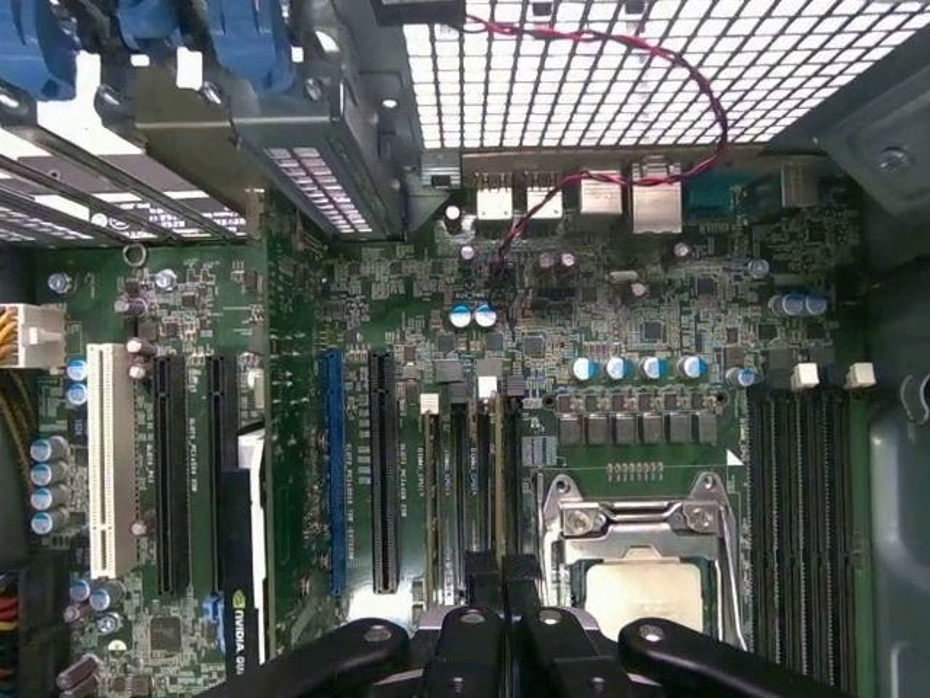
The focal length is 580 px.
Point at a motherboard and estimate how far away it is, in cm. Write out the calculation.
Location: (615, 403)
Opposite edges: (41, 436), (864, 433)
Size in pixels = √((864 - 41)² + (436 - 433)²) = 823 px
Actual size ≈ 31.9 cm
Distance from the camera = focal length × actual size / size in pixels = 580 × 31.9 / 823 = 22.5 cm
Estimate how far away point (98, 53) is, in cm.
11.2
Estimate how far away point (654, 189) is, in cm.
19.3
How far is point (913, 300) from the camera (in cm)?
19.9
